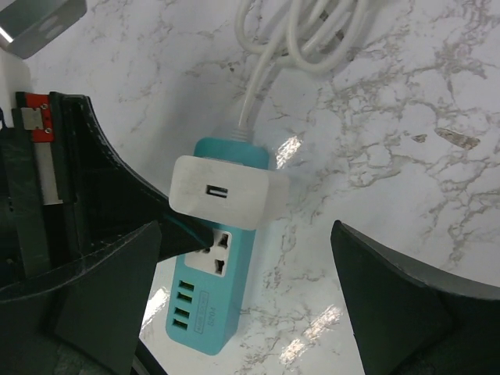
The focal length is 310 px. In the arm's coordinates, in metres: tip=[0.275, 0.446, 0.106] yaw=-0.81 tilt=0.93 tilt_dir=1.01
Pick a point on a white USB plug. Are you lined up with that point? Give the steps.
White USB plug: at (226, 193)
Where the gripper would land if lowered vertically: (247, 229)
Offset right in the picture ≈ -0.012 m
Offset up in the picture ≈ 0.019 m
Picture right, in the arm's axes = (cos(yaw), sin(yaw)) = (cos(-0.81), sin(-0.81)) = (0.689, -0.724)
Picture up, in the arm's axes = (-sin(yaw), cos(yaw)) = (0.724, 0.689)
Move = offset right × picture right + offset up × picture up = -0.012 × (0.689, -0.724) + 0.019 × (0.724, 0.689) = (0.005, 0.022) m
Goal = tip + move = (0.275, 0.446) + (0.005, 0.022) = (0.280, 0.468) m
Distance to move = √(0.005² + 0.022²) = 0.023 m
Lined up (within 0.02 m)? 0.023 ≥ 0.02, so no
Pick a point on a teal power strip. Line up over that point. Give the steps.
Teal power strip: at (205, 300)
Where the gripper would land if lowered vertically: (247, 229)
Offset right in the picture ≈ -0.053 m
Offset up in the picture ≈ -0.060 m
Picture right, in the arm's axes = (cos(yaw), sin(yaw)) = (cos(-0.81), sin(-0.81)) = (0.689, -0.724)
Picture up, in the arm's axes = (-sin(yaw), cos(yaw)) = (0.724, 0.689)
Move = offset right × picture right + offset up × picture up = -0.053 × (0.689, -0.724) + (-0.060) × (0.724, 0.689) = (-0.080, -0.003) m
Goal = tip + move = (0.275, 0.446) + (-0.080, -0.003) = (0.195, 0.443) m
Distance to move = √((-0.080)² + (-0.003)²) = 0.080 m
Lined up before moving (within 0.02 m)? 0.080 ≥ 0.02, so no
